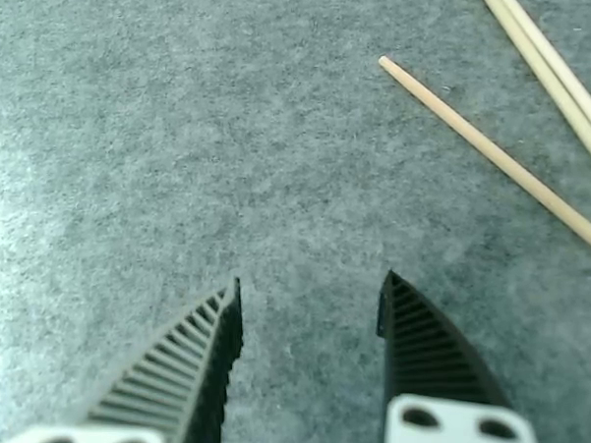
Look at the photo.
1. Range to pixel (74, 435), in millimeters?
70 mm
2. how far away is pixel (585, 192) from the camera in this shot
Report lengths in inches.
6.1 in
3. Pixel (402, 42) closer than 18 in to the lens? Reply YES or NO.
YES
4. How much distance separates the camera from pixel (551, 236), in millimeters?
152 mm
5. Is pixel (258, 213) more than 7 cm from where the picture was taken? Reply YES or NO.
YES
